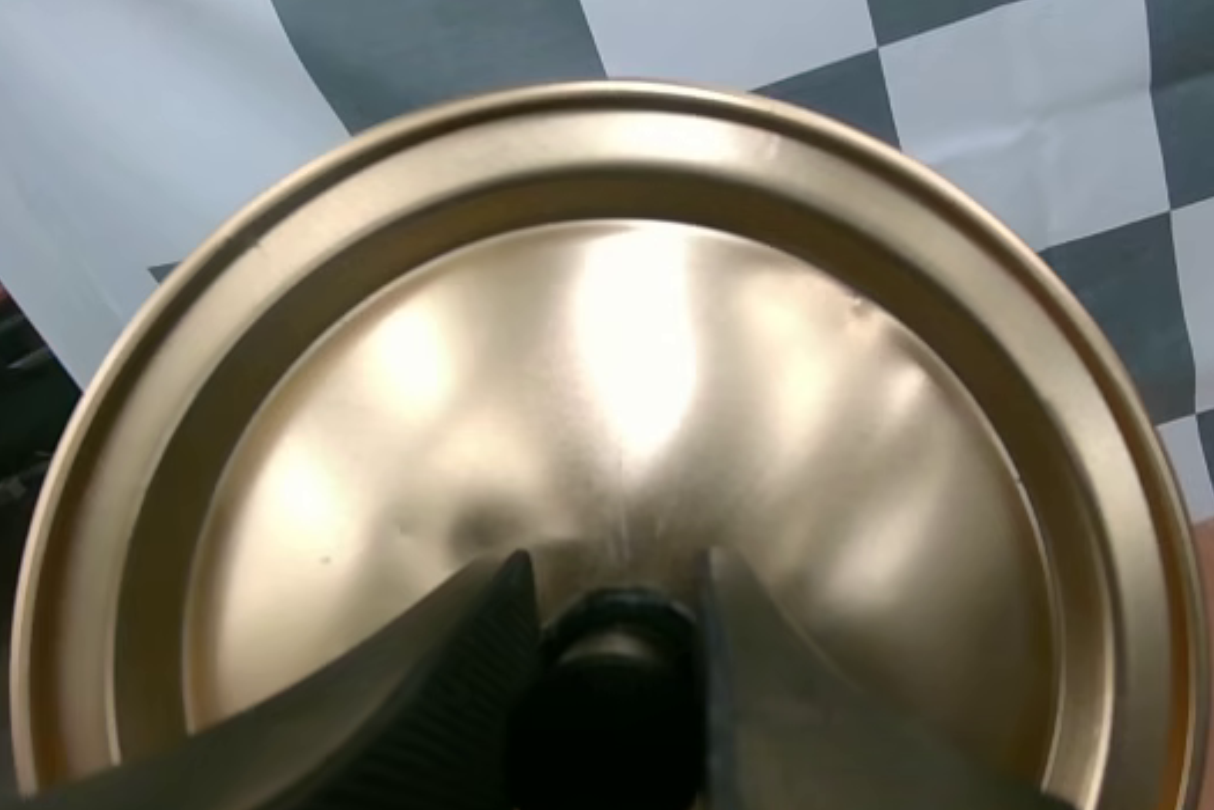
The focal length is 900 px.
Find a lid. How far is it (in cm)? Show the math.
Pixel: (611, 329)
Edge pixels: (80, 410), (1184, 521)
Apparent size = sqrt((1184 - 80)^2 + (521 - 410)^2) = 1110 px
Physical size ≈ 17.3 cm
Distance from the camera = focal length * physical size / apparent size = 900 * 17.3 / 1110 = 14.0 cm
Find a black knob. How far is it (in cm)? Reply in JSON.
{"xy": [607, 750], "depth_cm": 10.6}
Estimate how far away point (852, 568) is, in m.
0.145
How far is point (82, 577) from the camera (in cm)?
13.9
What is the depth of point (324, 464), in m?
0.147
